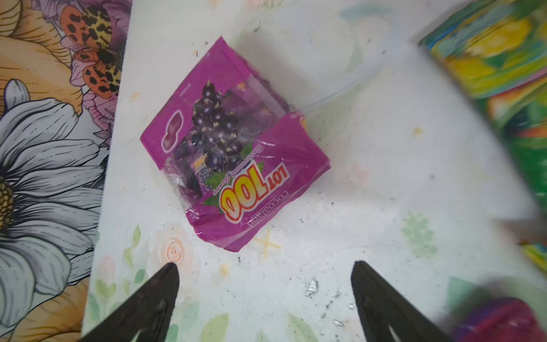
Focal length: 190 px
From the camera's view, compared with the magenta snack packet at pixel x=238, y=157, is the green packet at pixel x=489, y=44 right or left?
right

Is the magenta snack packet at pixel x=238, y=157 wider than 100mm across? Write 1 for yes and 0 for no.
1

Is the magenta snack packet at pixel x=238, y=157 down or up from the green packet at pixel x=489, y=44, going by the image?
down

